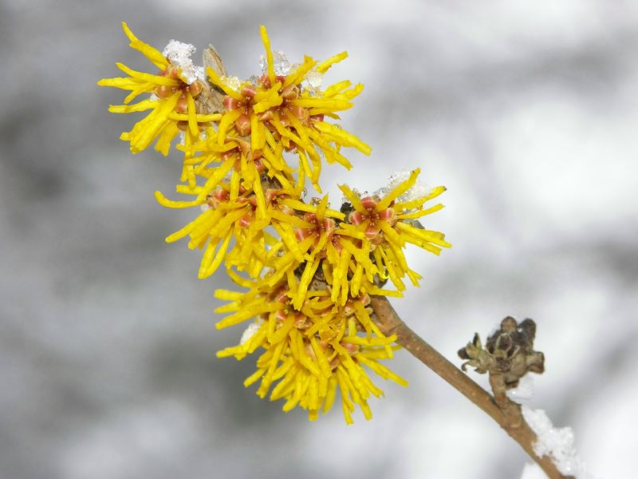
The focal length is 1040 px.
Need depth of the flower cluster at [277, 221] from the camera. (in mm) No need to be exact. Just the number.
141
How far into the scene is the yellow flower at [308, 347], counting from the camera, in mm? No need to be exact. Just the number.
151
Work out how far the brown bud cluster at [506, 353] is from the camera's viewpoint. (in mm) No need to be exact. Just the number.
149
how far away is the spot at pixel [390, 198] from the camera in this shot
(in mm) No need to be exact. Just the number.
141
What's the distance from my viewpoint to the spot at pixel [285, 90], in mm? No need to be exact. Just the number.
137
